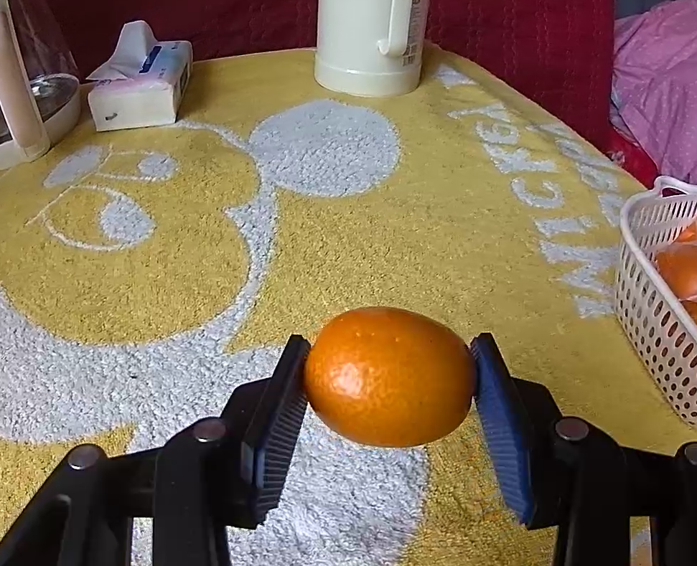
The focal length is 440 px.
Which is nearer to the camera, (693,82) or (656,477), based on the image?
(656,477)

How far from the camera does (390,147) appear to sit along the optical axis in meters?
0.374

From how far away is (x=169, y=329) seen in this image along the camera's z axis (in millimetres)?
243

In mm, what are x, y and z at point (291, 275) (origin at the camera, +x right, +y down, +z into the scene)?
(-35, -5, 273)

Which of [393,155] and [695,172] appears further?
[695,172]

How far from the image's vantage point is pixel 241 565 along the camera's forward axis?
0.157m

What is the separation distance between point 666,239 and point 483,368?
0.799 ft

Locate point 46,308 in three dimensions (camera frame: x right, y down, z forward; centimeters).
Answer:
(-20.2, 2.3, 24.4)

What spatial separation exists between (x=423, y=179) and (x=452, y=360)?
26.4cm

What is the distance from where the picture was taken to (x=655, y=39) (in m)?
1.027

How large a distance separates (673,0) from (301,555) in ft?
6.503

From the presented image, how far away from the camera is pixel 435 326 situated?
0.113m

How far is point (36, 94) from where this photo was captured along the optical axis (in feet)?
1.143

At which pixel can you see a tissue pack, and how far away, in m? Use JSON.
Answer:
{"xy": [140, 90], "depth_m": 0.366}

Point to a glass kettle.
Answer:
(11, 67)

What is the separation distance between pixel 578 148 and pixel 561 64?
78.8 centimetres

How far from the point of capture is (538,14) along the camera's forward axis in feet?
2.941

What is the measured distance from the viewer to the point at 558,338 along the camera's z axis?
0.799 ft

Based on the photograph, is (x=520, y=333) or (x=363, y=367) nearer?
(x=363, y=367)

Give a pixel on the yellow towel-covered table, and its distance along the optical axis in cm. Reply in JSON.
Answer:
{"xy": [122, 276], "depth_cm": 26.6}
